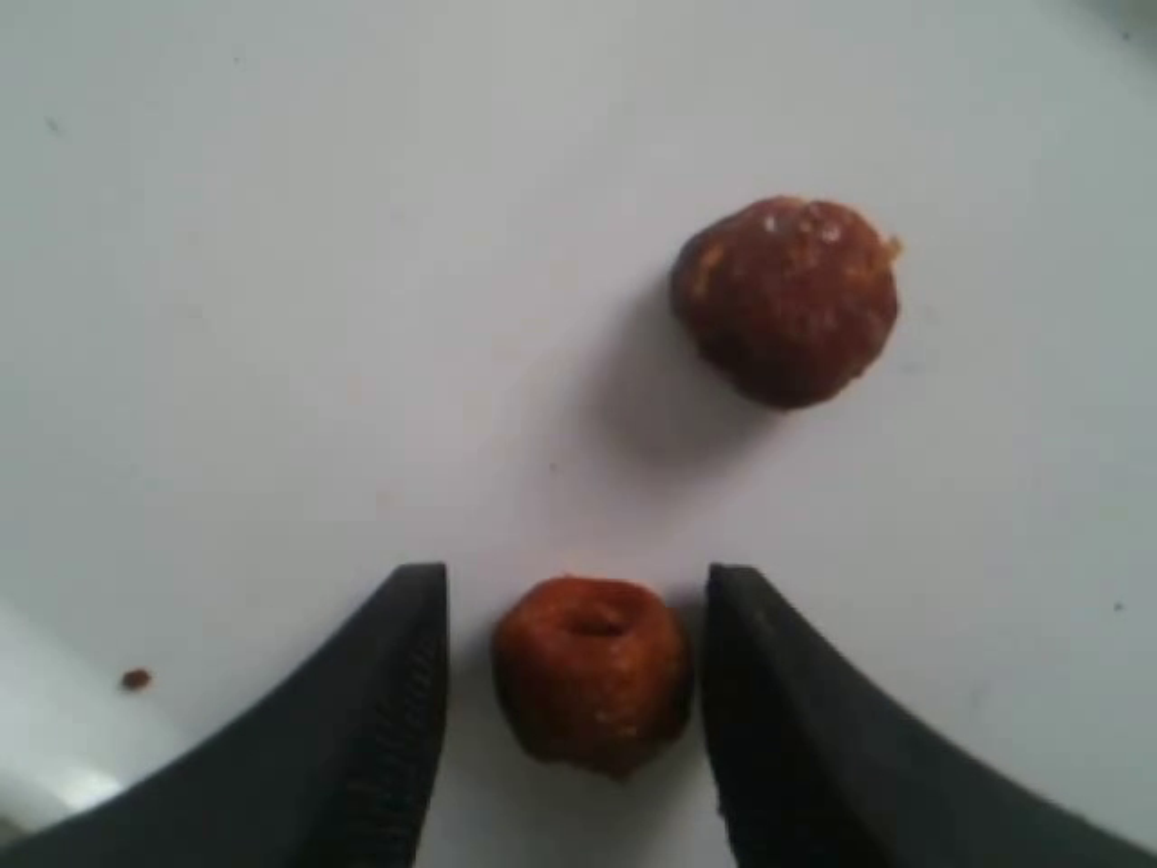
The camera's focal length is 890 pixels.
Edge to edge, the reddish-brown date spans 26 mm.
The depth of the white tray is 126 mm.
